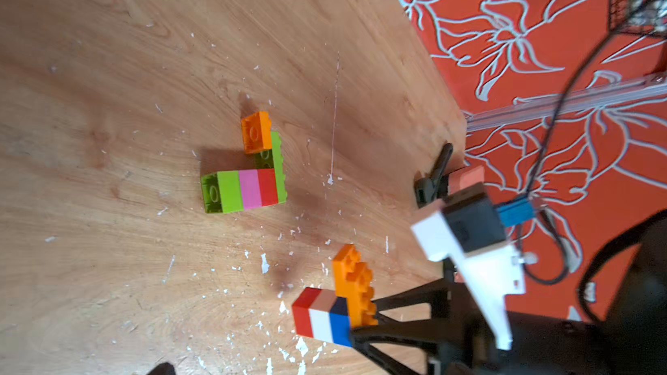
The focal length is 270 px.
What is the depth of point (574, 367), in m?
0.169
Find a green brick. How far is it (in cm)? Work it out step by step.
Location: (230, 176)
Opposite edges: (227, 171), (233, 211)
Apparent span = sqrt((233 - 227)**2 + (211 - 171)**2) = 40 px
Real span ~ 3.1 cm
Distance from the camera = focal length * real span / apparent span = 270 * 3.1 / 40 = 20.9 cm
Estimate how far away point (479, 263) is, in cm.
16.7
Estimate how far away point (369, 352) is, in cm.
23.6
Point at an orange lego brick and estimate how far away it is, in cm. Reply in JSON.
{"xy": [257, 125], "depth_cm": 25.4}
